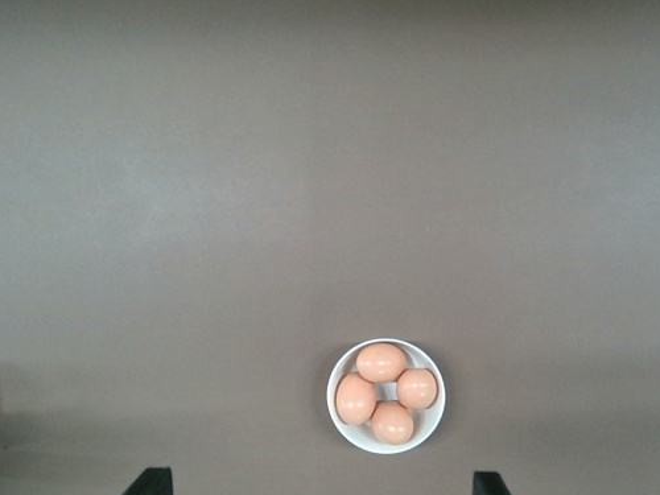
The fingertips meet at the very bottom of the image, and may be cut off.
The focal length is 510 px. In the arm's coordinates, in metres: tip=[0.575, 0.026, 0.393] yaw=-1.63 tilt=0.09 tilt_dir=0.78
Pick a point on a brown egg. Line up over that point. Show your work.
Brown egg: at (382, 361)
Where the gripper would land: (372, 330)
Offset right in the picture ~ 0.011 m
Offset up in the picture ~ -0.024 m
Picture right, in the arm's axes = (cos(yaw), sin(yaw)) = (cos(-1.63), sin(-1.63)) = (-0.059, -0.998)
Picture up, in the arm's axes = (-sin(yaw), cos(yaw)) = (0.998, -0.059)
Move = offset right * picture right + offset up * picture up = 0.011 * (-0.059, -0.998) + (-0.024) * (0.998, -0.059) = (-0.025, -0.010) m
Goal = tip + move = (0.575, 0.026) + (-0.025, -0.010) = (0.550, 0.016) m
Distance to move = sqrt((-0.025)**2 + (-0.010)**2) = 0.027 m
Lined up before the move (within 0.02 m)? 0.027 >= 0.02, so no
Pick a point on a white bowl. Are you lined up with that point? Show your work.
White bowl: at (359, 433)
Where the gripper would land: (372, 330)
Offset right in the picture ~ -0.013 m
Offset up in the picture ~ -0.102 m
Picture right, in the arm's axes = (cos(yaw), sin(yaw)) = (cos(-1.63), sin(-1.63)) = (-0.059, -0.998)
Picture up, in the arm's axes = (-sin(yaw), cos(yaw)) = (0.998, -0.059)
Move = offset right * picture right + offset up * picture up = -0.013 * (-0.059, -0.998) + (-0.102) * (0.998, -0.059) = (-0.101, 0.019) m
Goal = tip + move = (0.575, 0.026) + (-0.101, 0.019) = (0.474, 0.045) m
Distance to move = sqrt((-0.101)**2 + 0.019**2) = 0.103 m
Lined up (within 0.02 m)? 0.103 >= 0.02, so no
